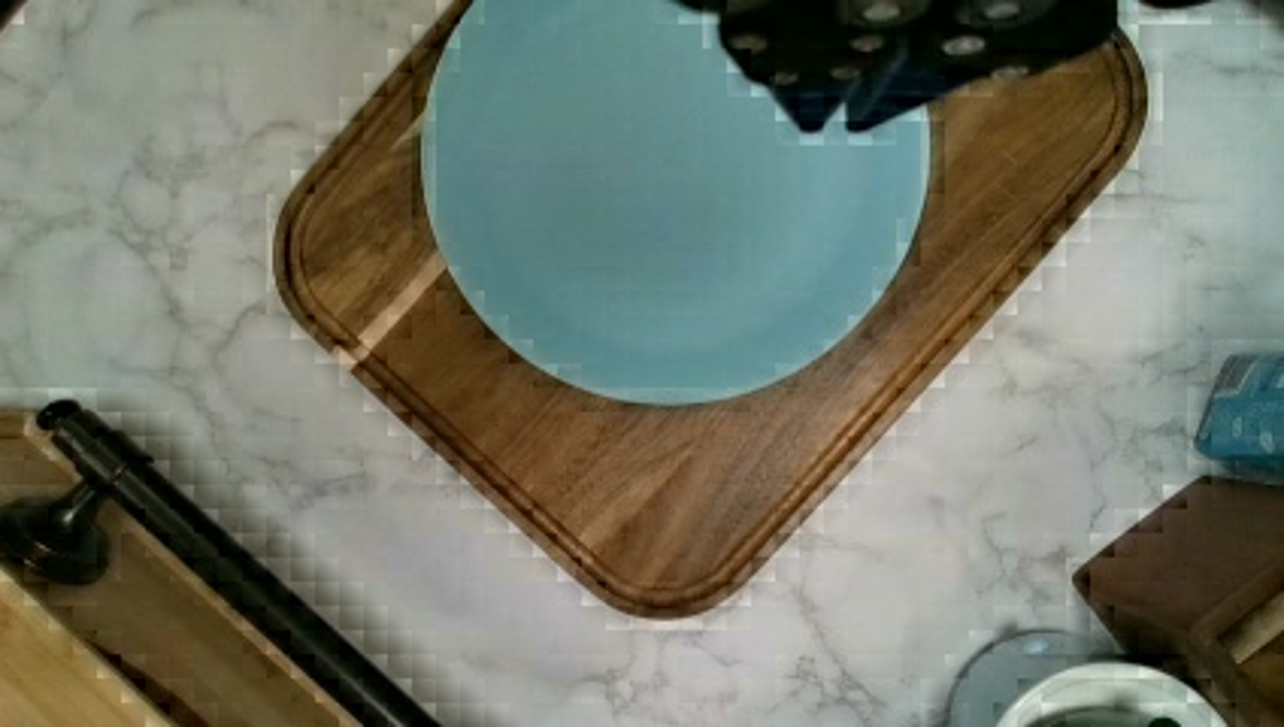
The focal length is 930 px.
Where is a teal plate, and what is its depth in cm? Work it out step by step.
Position in the image: (676, 237)
Opposite edges: (430, 106), (869, 304)
Size in the image = √((869 - 430)² + (304 - 106)²) = 482 px
Physical size ≈ 24.2 cm
Distance = focal length × physical size / size in the image = 930 × 24.2 / 482 = 46.7 cm
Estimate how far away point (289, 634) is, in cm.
41.9
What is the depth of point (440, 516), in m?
0.50
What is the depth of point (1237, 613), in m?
0.37
